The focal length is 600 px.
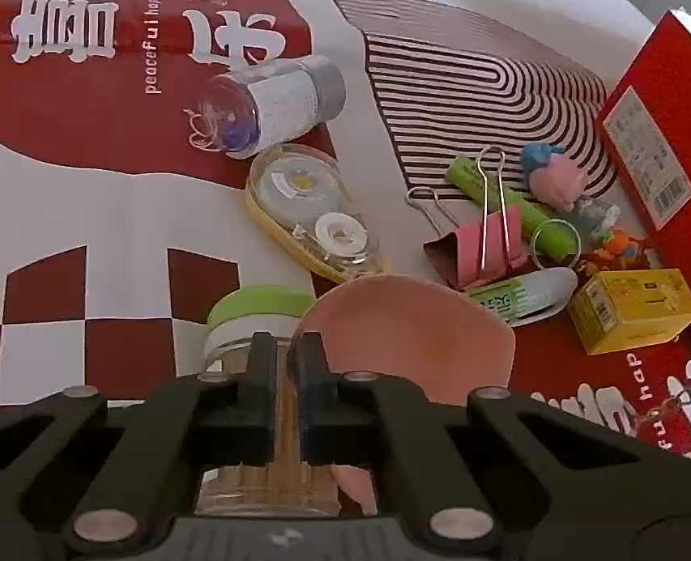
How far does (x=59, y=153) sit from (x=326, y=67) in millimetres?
140

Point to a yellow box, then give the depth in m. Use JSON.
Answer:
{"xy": [630, 310], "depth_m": 0.275}

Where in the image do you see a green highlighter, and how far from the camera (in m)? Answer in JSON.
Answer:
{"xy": [509, 200], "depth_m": 0.320}

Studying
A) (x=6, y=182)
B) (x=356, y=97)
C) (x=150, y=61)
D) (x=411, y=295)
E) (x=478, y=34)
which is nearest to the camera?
(x=411, y=295)

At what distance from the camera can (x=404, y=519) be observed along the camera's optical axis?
69mm

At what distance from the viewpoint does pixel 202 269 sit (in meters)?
0.243

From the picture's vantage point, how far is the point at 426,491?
0.070m

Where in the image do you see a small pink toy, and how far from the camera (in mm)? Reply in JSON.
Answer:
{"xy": [553, 176], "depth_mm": 330}

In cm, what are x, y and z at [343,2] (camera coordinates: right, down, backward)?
(0.1, -20.5, -41.5)

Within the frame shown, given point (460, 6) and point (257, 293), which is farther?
point (460, 6)

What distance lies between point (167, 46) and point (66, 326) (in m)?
0.188

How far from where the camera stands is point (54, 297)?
0.212 metres

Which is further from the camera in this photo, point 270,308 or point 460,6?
point 460,6

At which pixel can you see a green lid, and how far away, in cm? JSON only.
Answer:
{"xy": [255, 310], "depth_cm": 20.2}

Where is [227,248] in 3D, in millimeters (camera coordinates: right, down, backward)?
(-50, -13, -255)

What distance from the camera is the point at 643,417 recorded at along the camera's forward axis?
280 mm

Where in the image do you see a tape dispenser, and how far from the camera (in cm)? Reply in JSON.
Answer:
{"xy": [314, 214], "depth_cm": 27.0}

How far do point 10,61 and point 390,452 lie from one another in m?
0.297

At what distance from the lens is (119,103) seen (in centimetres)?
28.1

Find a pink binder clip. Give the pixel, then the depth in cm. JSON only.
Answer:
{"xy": [477, 237], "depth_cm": 28.2}

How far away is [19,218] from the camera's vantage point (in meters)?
0.228

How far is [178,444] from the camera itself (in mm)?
82

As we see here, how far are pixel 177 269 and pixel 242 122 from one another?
7.8 cm
